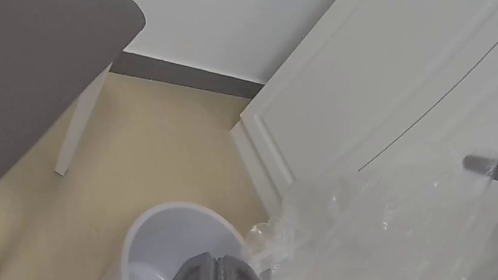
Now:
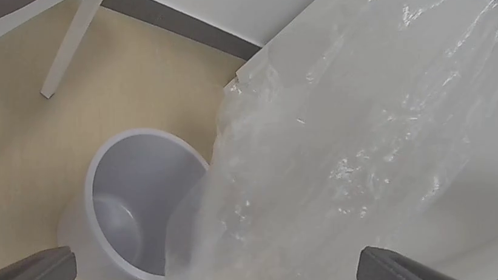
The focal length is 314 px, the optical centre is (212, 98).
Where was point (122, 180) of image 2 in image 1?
[151, 249]
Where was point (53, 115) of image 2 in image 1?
[71, 191]
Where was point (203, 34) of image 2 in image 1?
[202, 80]
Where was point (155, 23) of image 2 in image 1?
[154, 78]
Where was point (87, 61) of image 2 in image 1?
[94, 130]
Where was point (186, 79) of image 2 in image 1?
[193, 130]
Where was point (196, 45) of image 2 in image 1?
[197, 92]
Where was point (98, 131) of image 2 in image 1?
[117, 200]
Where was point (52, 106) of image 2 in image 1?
[68, 182]
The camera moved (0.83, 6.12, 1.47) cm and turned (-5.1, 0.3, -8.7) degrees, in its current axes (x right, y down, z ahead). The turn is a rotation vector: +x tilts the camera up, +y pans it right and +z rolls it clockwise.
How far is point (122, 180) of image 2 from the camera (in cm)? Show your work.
Match in image 1: (151, 249)
Lens distortion: too large to triangulate
Depth by eye ≈ 56.7 cm
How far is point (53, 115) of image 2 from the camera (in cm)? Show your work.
Match in image 1: (71, 191)
Lens distortion: too large to triangulate
Depth by eye ≈ 64.3 cm
